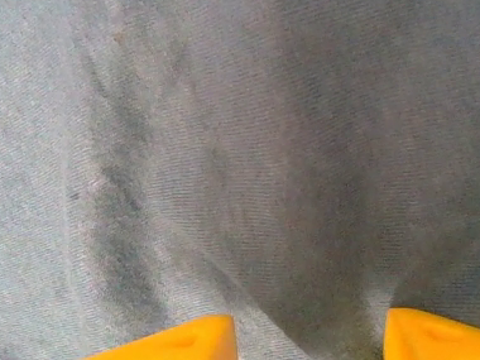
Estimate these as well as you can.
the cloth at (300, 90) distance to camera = 9.1 cm
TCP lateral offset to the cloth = left 0.2 cm
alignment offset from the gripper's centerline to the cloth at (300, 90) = left 0.2 cm / up 4.3 cm
